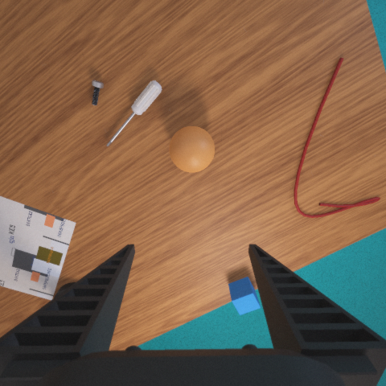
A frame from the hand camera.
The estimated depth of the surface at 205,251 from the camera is 46.7 centimetres.
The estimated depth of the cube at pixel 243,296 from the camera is 45.7 centimetres.
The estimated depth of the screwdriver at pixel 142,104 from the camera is 33.9 centimetres.
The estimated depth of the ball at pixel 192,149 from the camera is 31.7 centimetres.
